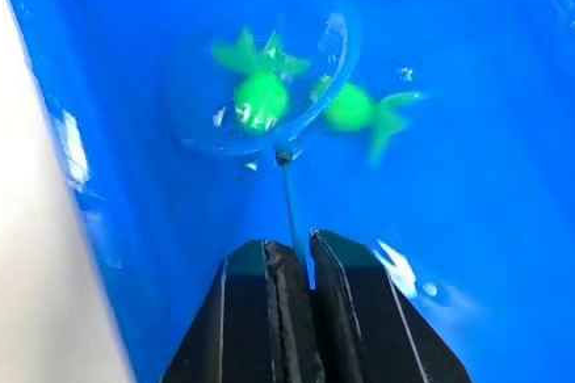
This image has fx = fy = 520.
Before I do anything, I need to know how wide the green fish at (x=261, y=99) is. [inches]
0.8 in
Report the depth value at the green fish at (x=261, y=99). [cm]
17.0 cm
